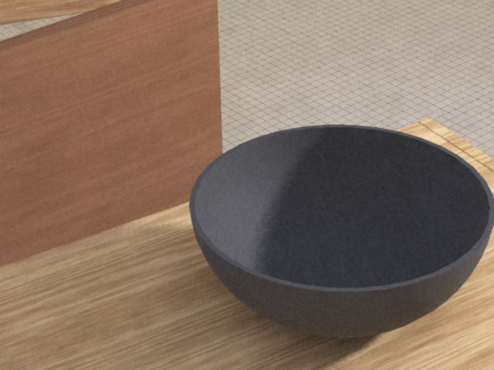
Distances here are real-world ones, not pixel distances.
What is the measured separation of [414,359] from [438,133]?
23.3cm

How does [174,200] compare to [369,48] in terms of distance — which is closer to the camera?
[174,200]

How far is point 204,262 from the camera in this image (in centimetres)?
74.2

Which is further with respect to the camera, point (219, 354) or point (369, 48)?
point (369, 48)

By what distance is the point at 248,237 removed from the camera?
73.1cm

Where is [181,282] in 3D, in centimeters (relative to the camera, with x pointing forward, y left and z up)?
(72.7, 3.7, -5.5)

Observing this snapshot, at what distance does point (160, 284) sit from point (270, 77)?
1.999 meters

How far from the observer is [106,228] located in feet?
4.390

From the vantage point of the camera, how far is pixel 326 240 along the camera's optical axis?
74.8 centimetres

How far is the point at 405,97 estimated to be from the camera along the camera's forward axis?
2618mm

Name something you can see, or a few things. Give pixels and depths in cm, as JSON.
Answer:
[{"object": "bowl", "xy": [341, 227], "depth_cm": 75.2}]

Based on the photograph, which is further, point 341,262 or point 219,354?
point 341,262

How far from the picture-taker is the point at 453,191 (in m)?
0.721

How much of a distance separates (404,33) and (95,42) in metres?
1.721

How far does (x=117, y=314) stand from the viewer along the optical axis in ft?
2.308

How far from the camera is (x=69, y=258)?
2.455 feet

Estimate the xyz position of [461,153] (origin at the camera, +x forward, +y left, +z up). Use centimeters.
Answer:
(83.9, -13.9, 2.1)

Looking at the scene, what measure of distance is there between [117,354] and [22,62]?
565 mm
